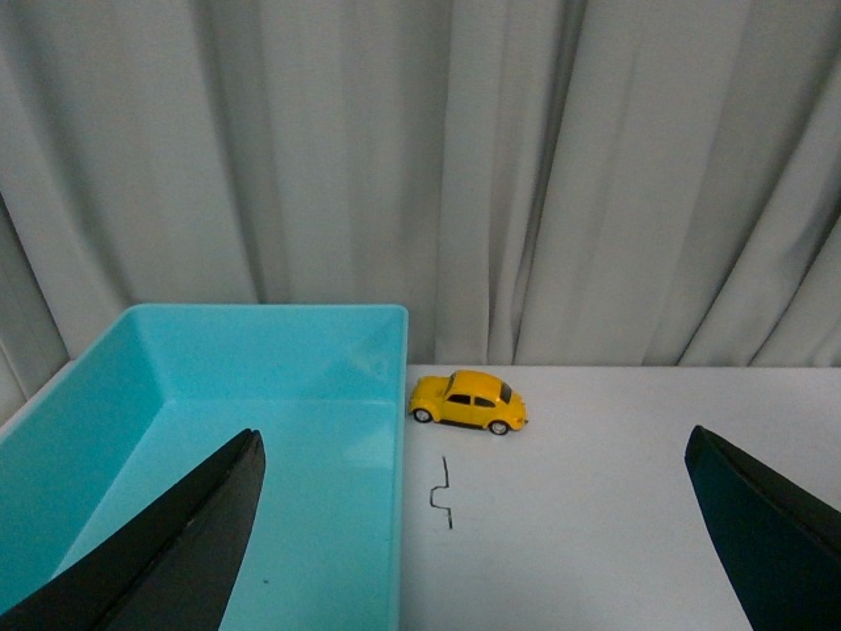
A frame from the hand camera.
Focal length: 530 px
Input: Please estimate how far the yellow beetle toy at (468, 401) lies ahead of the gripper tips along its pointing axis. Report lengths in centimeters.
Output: 28.4 cm.
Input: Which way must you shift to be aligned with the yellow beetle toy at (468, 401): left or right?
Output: Right.
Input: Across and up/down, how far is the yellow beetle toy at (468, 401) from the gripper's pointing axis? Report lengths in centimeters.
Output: Right by 3.4 cm / down by 21.8 cm.
